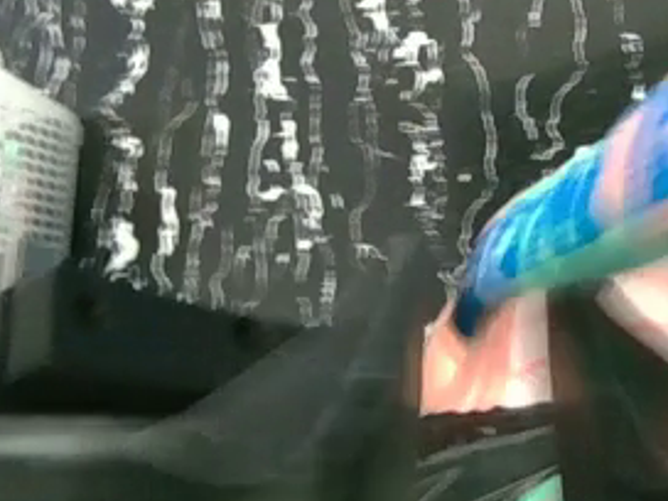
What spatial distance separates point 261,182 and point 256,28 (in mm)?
121

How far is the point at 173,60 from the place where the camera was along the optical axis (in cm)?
78.9

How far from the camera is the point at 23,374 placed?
185 millimetres

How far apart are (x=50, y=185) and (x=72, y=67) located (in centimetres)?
12.3

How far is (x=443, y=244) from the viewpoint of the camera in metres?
0.597

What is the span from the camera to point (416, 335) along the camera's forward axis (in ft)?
0.339

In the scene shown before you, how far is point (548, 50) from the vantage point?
558 millimetres

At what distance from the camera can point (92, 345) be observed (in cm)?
18.8

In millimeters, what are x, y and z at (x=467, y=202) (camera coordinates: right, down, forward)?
(82, -29, 587)

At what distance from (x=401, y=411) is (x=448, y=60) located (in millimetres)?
544

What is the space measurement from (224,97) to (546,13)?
0.278 meters

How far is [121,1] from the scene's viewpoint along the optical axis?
84.4 centimetres

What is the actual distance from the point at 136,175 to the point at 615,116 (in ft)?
1.369

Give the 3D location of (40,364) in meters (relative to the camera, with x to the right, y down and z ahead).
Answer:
(-0.051, 0.019, 0.183)

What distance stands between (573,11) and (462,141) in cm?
10.6

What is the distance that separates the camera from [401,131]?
24.67 inches

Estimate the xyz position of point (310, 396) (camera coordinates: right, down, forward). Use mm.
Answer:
(-2, 13, 88)

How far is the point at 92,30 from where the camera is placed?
2.848ft
